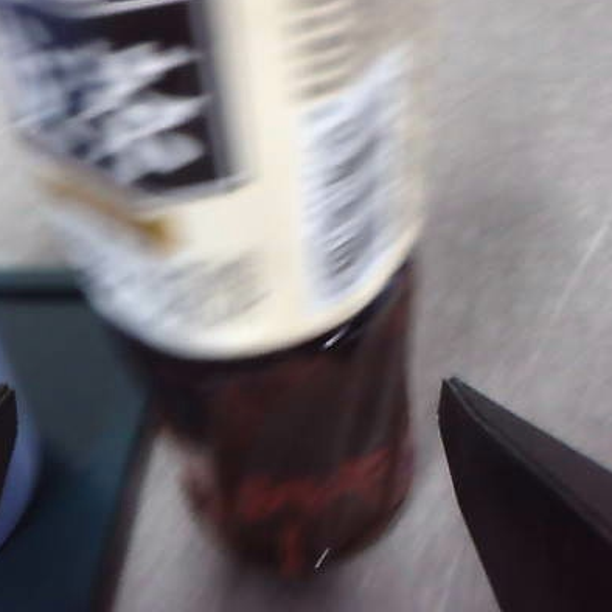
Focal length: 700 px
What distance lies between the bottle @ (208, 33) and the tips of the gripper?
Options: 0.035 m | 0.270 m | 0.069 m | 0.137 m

0.069 m

